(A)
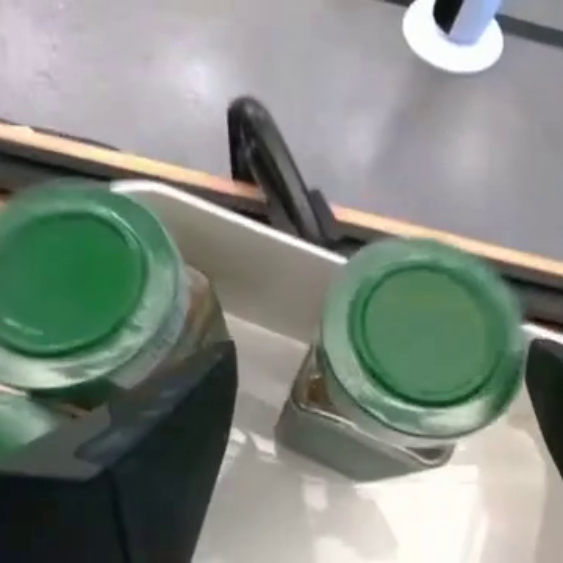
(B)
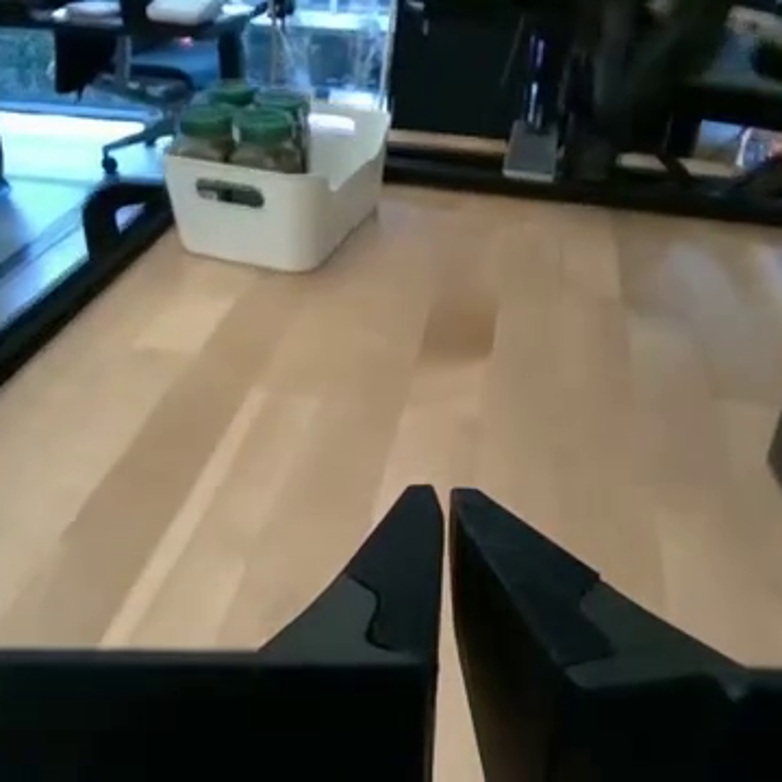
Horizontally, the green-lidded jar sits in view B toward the left.
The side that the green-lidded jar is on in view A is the left.
